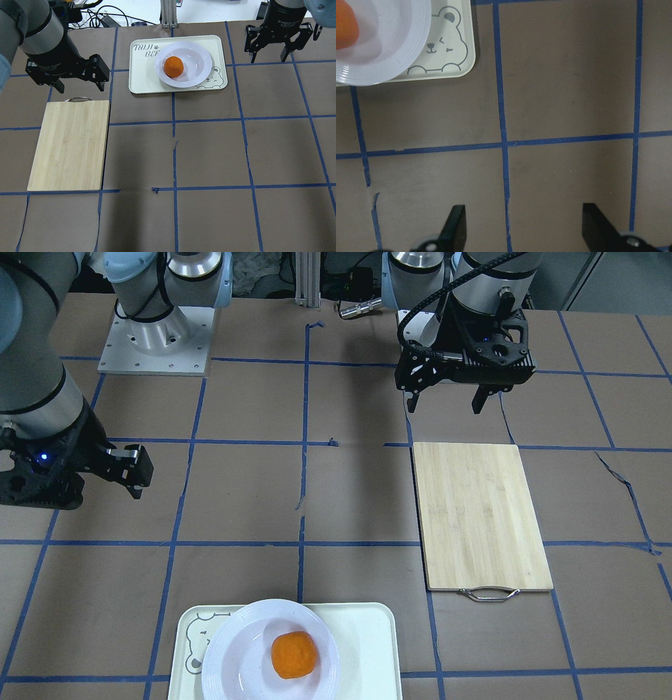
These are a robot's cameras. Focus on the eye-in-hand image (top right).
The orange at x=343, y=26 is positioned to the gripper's left.
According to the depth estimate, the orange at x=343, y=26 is 0.351 meters from the camera.
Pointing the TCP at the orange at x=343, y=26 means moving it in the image up.
